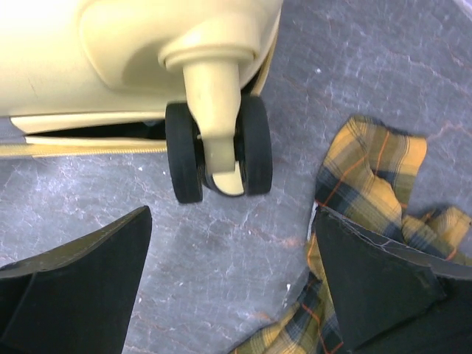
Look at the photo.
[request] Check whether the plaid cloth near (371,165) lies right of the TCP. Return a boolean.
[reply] true
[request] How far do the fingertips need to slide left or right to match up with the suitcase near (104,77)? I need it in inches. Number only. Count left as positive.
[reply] +2.0
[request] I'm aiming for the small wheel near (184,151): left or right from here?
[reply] left
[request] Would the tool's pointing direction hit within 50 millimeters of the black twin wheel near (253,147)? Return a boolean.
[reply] true
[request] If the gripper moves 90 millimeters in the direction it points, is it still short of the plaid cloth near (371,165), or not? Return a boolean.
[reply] true
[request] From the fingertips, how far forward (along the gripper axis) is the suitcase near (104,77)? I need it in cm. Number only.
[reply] 2.4
